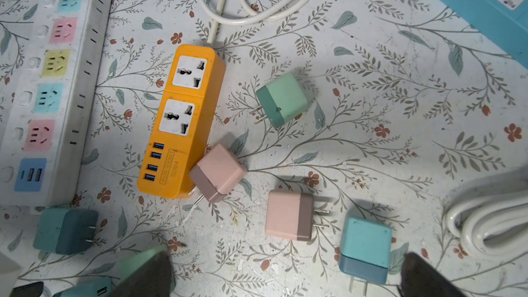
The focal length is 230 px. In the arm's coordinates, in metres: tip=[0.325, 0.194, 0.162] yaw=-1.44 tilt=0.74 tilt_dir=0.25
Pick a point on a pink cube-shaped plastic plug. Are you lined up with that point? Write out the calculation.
Pink cube-shaped plastic plug: pixel (289, 219)
Going straight down, the gripper lands at: (304, 231)
Offset right in the image ≈ -0.014 m
Offset up in the image ≈ 0.009 m
Image right, in the arm's axes = (cos(yaw), sin(yaw)) = (cos(-1.44), sin(-1.44)) = (0.130, -0.991)
Image up, in the arm's axes = (-sin(yaw), cos(yaw)) = (0.991, 0.130)
Move = offset right · image right + offset up · image up = -0.014 · (0.130, -0.991) + 0.009 · (0.991, 0.130) = (0.007, 0.015) m
New position = tip + move = (0.325, 0.194) + (0.007, 0.015) = (0.332, 0.209) m
Length of the move = √(0.007² + 0.015²) = 0.017 m
Lined up (within 0.02 m)? 0.017 < 0.02, so yes
